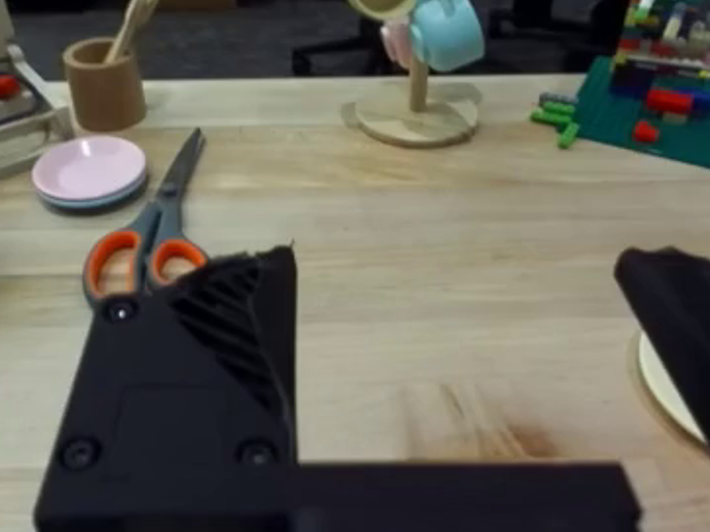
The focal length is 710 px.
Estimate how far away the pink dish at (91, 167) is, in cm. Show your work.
Real size ≈ 8.0 cm
Edges: (34, 167), (144, 167)
Size in the image = 144 - 34 = 110 px
Distance = focal length × real size / size in the image = 710 × 8.0 / 110 = 51.6 cm
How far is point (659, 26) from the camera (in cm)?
56.6
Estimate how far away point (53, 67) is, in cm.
253.6
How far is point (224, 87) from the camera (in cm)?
64.9
